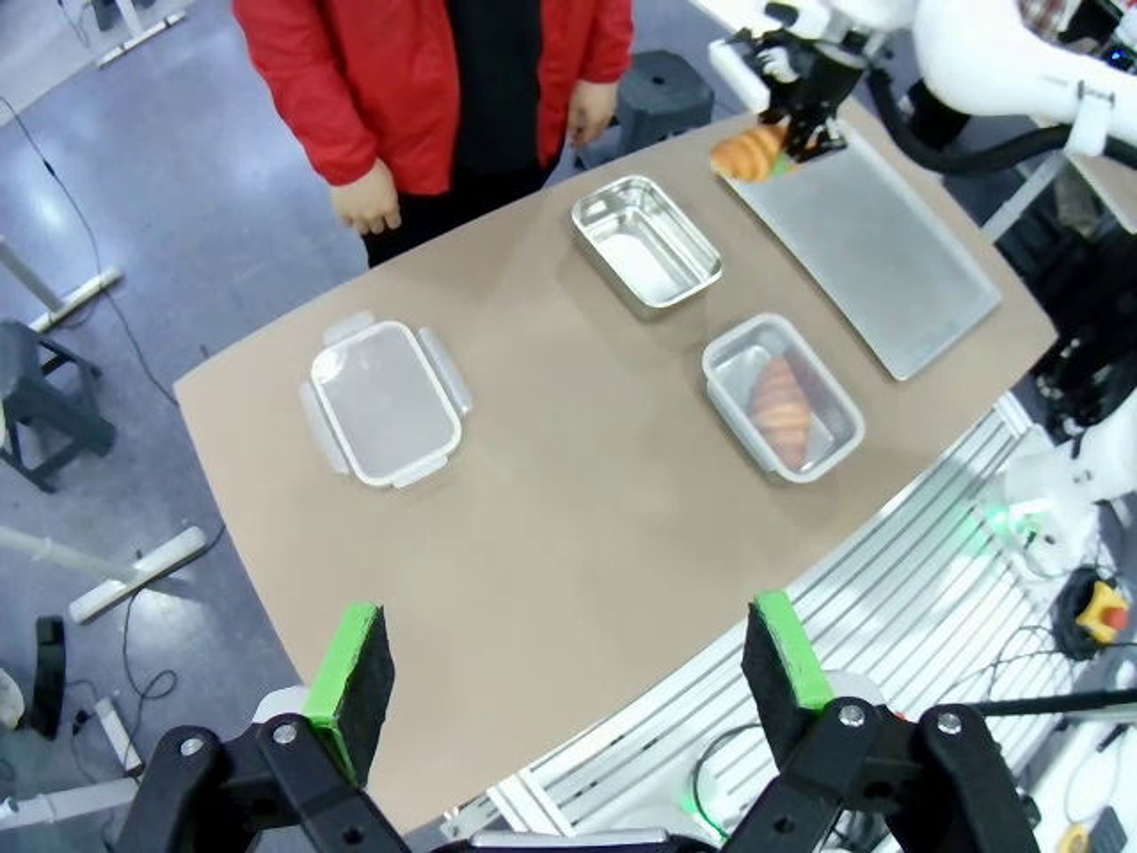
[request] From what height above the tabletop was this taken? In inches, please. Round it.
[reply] 27
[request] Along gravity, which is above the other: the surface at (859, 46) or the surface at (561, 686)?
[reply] surface at (859, 46)
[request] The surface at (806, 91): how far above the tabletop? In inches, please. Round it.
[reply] 13
